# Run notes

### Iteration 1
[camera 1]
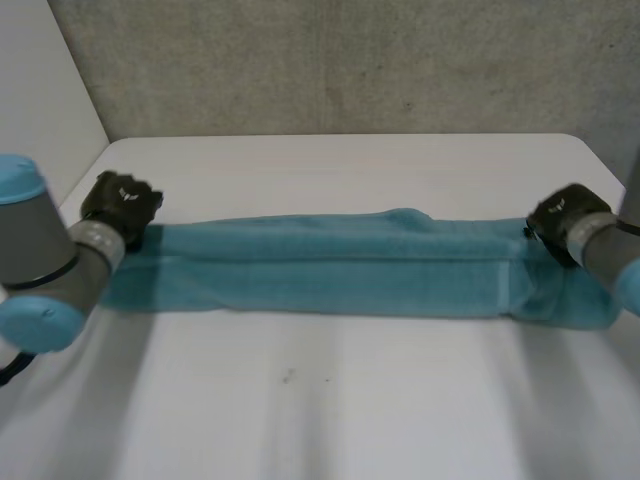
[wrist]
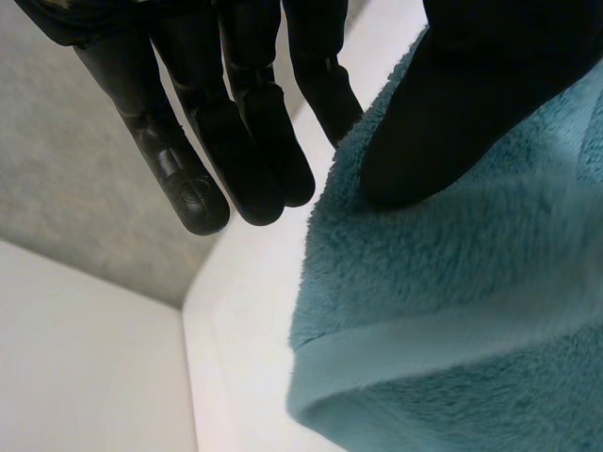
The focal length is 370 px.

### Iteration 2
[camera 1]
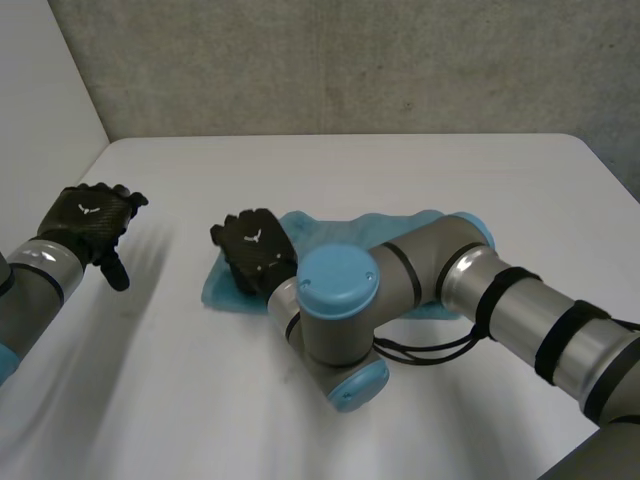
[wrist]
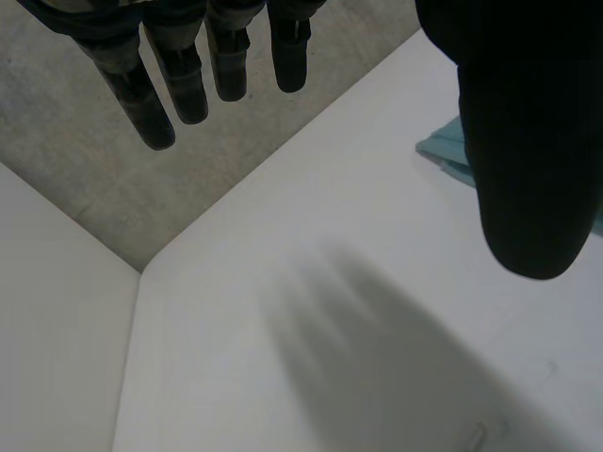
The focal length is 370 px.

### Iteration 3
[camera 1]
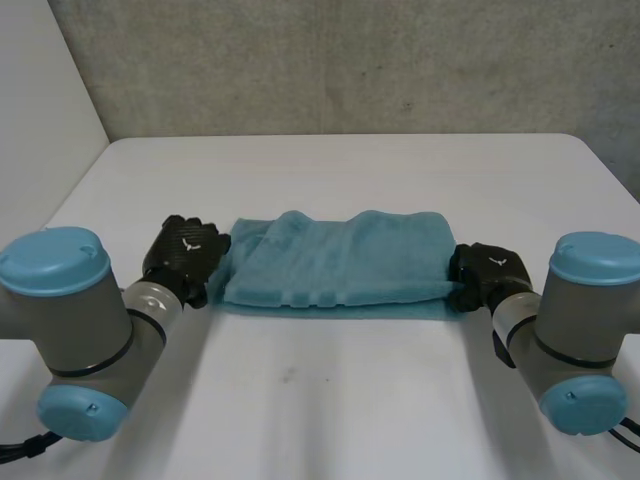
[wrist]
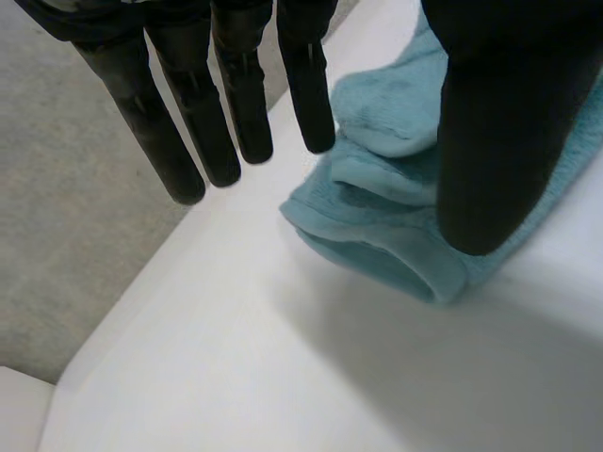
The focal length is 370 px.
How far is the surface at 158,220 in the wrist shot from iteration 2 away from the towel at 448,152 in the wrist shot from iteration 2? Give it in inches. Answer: 20.0 in.
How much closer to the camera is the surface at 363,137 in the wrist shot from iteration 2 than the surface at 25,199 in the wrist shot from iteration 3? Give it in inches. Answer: 2.9 in.
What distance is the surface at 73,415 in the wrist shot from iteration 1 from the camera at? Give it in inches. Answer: 12.8 in.
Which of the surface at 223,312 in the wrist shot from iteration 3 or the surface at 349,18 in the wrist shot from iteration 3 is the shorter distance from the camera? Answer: The surface at 223,312 in the wrist shot from iteration 3.
